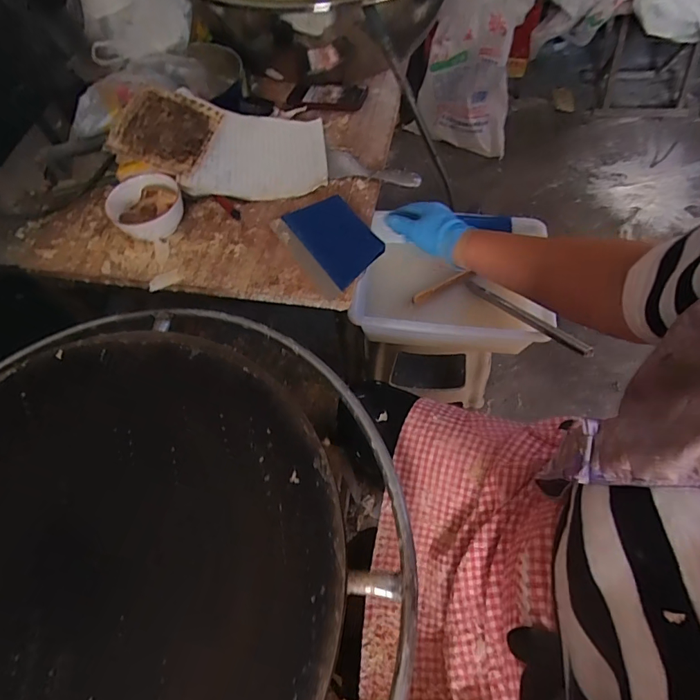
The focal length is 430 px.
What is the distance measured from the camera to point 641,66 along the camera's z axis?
1546 mm

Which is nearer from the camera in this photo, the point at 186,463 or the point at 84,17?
the point at 186,463

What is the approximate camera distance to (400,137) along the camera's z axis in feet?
5.95

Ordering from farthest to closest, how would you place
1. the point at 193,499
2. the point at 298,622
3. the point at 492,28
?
the point at 492,28 → the point at 193,499 → the point at 298,622

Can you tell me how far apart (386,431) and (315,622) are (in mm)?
250

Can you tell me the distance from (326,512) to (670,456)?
0.33m

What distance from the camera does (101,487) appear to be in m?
0.50

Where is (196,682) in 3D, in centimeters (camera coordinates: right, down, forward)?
(-14.1, 30.4, 39.6)

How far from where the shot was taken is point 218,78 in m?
1.02

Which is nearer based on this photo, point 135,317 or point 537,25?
point 135,317

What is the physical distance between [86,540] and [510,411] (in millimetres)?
933

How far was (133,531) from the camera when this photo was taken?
1.526 ft

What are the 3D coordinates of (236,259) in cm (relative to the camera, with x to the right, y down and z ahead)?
(-18.0, -14.4, 68.3)

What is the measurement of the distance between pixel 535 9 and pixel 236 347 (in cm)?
135.0

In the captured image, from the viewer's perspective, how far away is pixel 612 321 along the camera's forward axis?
16.50 inches

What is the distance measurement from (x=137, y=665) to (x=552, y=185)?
159.7 cm

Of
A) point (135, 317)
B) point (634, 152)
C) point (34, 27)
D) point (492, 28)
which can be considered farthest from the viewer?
point (634, 152)

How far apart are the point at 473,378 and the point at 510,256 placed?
54.5 centimetres

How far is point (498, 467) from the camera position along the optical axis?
0.50m

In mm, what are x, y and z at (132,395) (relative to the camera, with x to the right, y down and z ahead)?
(-280, 58, 555)

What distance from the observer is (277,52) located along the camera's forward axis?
90.4cm

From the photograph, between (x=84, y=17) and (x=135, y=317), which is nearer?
(x=135, y=317)

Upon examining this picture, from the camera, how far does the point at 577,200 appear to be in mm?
1406
